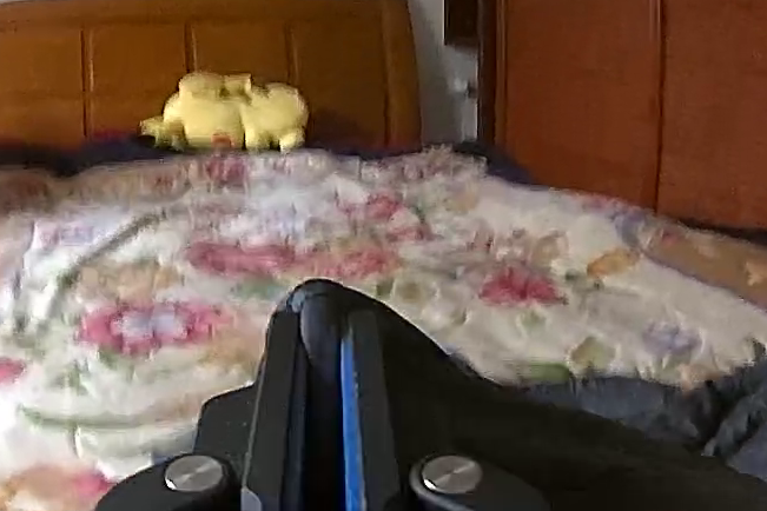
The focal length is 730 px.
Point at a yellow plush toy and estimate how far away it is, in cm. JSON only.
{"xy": [215, 110], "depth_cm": 190.3}
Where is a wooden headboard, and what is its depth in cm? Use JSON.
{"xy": [78, 67], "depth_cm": 192.9}
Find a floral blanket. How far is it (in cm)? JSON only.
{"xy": [64, 349], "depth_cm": 82.2}
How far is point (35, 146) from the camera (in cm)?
172.5
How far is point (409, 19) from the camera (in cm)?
229.5
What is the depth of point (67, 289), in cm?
102.4
